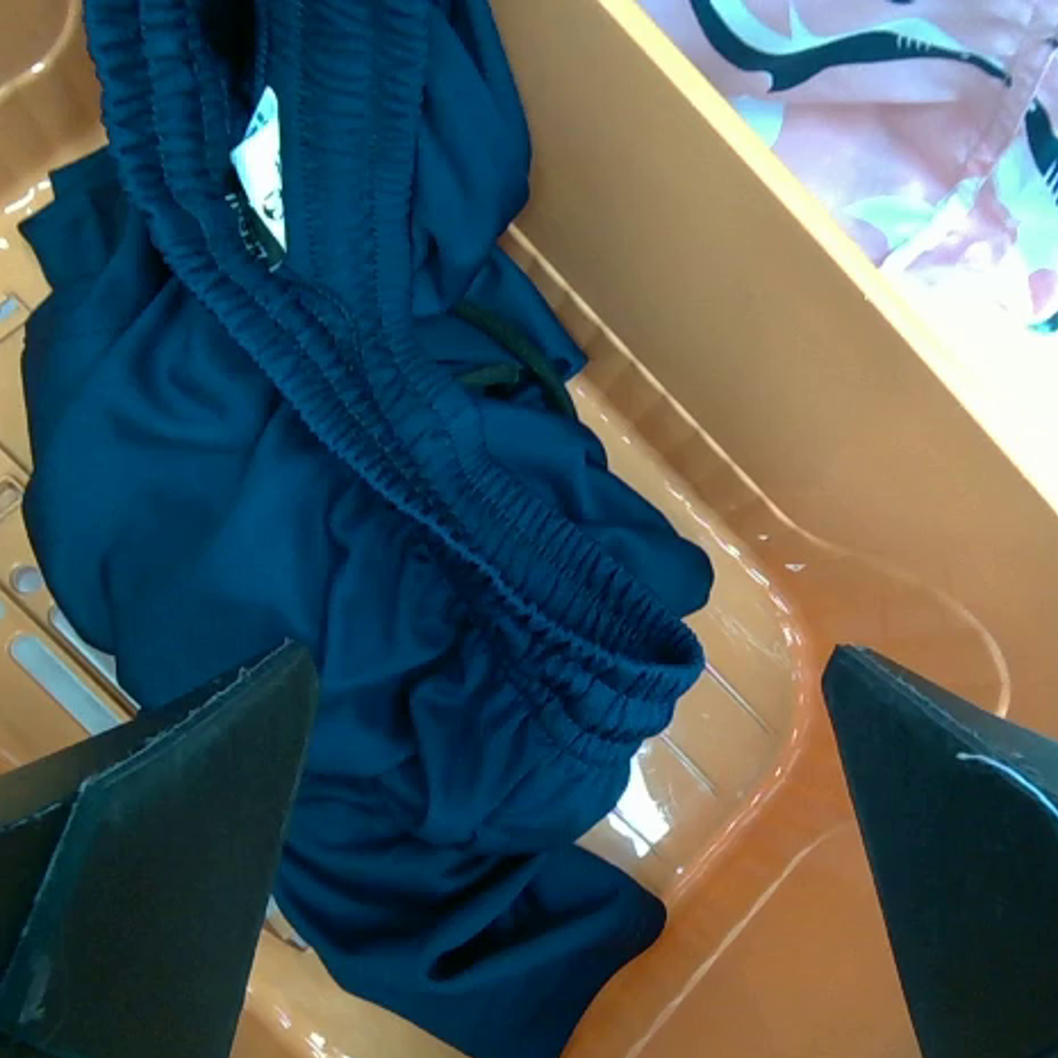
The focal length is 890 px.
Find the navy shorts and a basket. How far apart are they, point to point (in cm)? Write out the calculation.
Navy shorts: at (312, 524), depth ≈ 25.0 cm
Basket: at (879, 435), depth ≈ 24.9 cm
Gap in the image plane ≈ 16.2 cm
Depth gap = 25.0 - 24.9 = 0.1 cm
Straight-line distance = √(gap in the image plane² + depth gap²) = √(16.2² + 0.1²) = 16.2 cm
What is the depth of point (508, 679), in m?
0.254
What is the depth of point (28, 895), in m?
0.073
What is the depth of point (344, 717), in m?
0.257
